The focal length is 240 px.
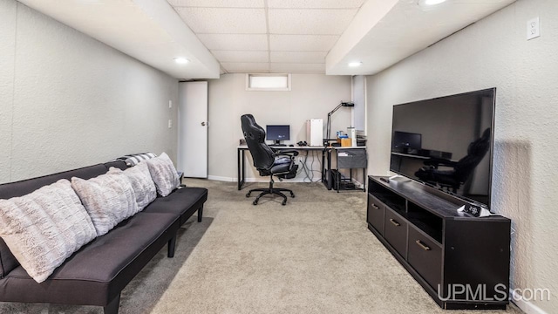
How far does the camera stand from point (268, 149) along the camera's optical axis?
134 inches

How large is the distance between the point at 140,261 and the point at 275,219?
5.56ft

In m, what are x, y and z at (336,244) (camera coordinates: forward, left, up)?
(2.30, -0.54, -0.82)

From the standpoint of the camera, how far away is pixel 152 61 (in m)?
3.23

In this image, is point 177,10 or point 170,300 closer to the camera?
point 170,300

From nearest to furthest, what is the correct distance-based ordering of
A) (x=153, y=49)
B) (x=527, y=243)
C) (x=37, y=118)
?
1. (x=527, y=243)
2. (x=37, y=118)
3. (x=153, y=49)

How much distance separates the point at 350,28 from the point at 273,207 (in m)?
2.38

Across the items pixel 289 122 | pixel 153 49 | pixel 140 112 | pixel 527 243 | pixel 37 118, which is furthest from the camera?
pixel 289 122

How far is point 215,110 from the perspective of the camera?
499 cm

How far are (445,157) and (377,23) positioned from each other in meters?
1.20

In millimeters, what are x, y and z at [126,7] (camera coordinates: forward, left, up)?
(1809, 1125, 1106)

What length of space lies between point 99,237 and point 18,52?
1411 millimetres

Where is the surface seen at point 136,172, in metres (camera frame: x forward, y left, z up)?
(2.25, 1.31, -0.14)

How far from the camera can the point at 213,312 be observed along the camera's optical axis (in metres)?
1.44

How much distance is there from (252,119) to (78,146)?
1.95 m

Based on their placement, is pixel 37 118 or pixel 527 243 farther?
pixel 37 118

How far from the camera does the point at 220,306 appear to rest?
1.49 meters

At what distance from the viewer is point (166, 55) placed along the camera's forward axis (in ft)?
9.69

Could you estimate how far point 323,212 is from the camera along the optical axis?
125 inches

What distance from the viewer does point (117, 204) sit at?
5.84 feet

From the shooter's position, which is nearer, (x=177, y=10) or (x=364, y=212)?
(x=177, y=10)

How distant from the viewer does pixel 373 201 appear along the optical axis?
8.23 feet

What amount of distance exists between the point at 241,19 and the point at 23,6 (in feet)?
5.51
